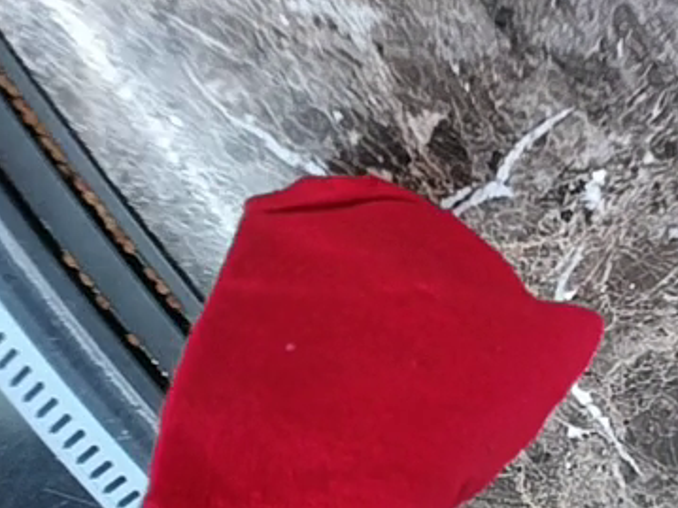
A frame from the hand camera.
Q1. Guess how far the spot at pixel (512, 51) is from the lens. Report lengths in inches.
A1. 10.1 inches.

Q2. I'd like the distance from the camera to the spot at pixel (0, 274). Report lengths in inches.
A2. 11.6 inches.

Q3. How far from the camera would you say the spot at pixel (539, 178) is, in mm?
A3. 268 millimetres.

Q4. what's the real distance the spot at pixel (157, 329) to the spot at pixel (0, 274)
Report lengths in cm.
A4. 8.7 centimetres.

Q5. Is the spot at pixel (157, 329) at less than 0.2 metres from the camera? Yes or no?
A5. No.

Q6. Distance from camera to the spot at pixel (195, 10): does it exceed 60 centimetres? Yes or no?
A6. No.

